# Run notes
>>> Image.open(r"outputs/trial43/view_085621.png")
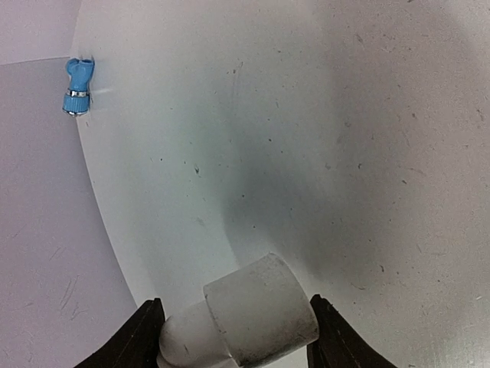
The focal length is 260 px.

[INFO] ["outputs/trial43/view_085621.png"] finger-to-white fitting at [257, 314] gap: 21 mm
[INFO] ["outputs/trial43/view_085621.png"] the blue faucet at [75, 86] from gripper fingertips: 343 mm
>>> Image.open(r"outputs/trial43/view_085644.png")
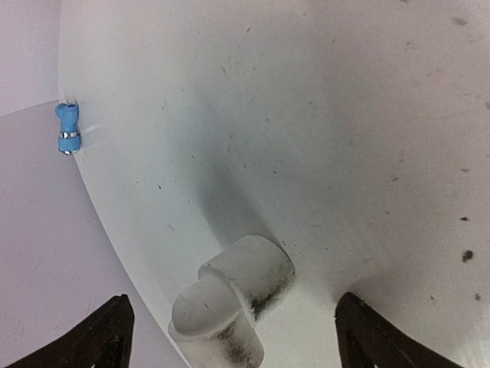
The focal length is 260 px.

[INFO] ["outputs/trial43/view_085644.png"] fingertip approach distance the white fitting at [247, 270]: 14 mm
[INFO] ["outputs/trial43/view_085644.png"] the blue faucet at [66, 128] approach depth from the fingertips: 272 mm
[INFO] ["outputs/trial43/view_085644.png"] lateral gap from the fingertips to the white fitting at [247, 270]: Right 3 mm
